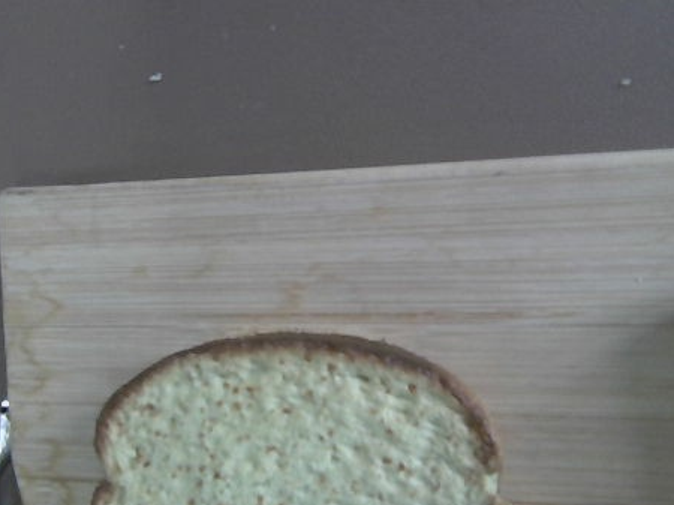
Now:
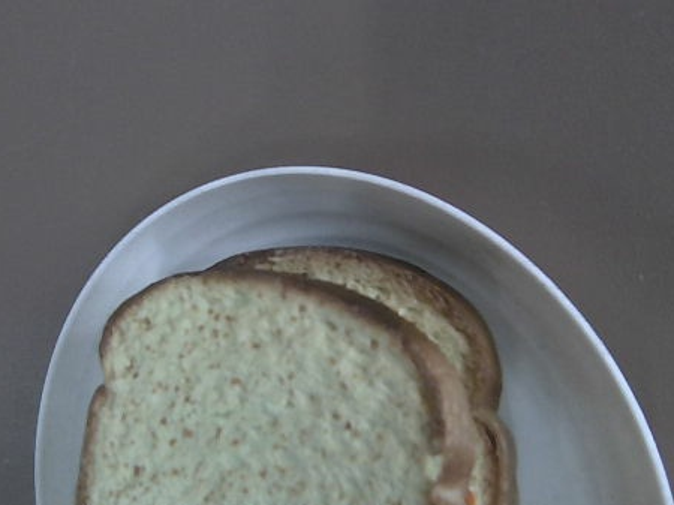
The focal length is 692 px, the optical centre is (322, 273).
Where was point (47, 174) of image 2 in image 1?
out of view
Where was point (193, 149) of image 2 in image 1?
out of view
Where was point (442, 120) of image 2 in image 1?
out of view
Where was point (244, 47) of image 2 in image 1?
out of view
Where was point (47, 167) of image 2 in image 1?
out of view
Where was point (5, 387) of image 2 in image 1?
out of view
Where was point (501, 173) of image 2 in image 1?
out of view
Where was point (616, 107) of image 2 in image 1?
out of view
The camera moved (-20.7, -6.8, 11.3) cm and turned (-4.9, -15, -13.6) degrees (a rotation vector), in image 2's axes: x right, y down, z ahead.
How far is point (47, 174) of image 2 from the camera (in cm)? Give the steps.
Same point in image 1: out of view, so can't triangulate
Estimated depth ≈ 27.5 cm
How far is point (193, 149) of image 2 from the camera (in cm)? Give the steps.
Same point in image 1: out of view, so can't triangulate
Estimated depth ≈ 24.1 cm
